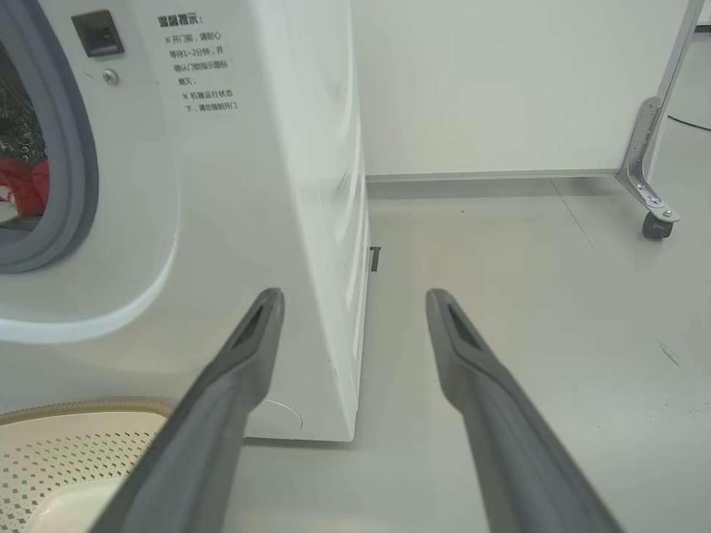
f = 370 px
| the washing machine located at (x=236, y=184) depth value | 20.9 centimetres. |
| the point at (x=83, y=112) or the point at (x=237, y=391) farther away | The point at (x=83, y=112). |
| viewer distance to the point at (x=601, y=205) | 82.4 centimetres. |
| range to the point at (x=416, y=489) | 40.8 centimetres. |
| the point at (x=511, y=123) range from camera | 74.9 centimetres. |
